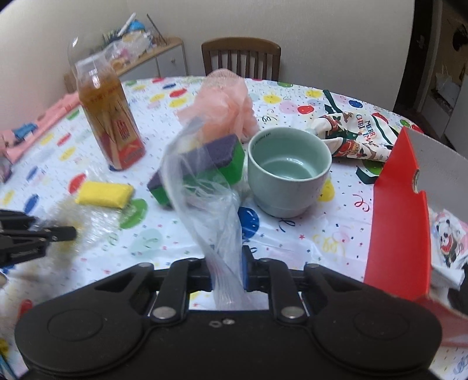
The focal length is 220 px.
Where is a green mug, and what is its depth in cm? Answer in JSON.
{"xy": [290, 162], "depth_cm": 24.7}
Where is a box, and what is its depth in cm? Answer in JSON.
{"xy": [394, 243], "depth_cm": 14.5}
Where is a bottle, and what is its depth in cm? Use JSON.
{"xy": [103, 99], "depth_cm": 22.4}
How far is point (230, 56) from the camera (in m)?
0.987
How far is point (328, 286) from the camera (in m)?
0.075
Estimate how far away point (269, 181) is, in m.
0.188
